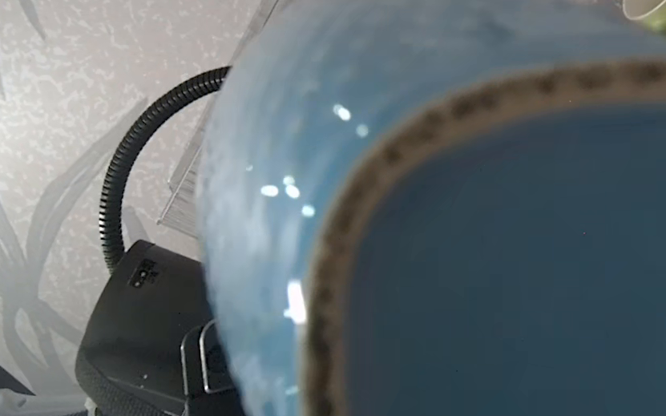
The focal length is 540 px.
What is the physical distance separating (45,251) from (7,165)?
10.5 centimetres

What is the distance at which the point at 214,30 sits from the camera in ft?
2.19

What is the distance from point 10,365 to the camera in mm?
787

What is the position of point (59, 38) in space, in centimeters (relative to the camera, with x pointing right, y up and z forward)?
(-30.1, 18.3, 66.8)

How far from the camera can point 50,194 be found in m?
0.72

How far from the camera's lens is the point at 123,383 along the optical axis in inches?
9.73

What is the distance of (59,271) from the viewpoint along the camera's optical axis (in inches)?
29.58

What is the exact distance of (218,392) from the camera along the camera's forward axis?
0.18m

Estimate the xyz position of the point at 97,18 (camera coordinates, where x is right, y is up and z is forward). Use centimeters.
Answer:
(-26.1, 20.4, 66.2)

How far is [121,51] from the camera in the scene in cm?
67.3

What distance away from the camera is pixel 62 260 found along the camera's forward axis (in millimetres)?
747

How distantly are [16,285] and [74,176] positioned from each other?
0.15 meters

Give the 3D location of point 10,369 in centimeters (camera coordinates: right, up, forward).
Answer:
(-39.2, -18.4, 78.9)

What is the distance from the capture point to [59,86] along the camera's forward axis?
2.245 ft
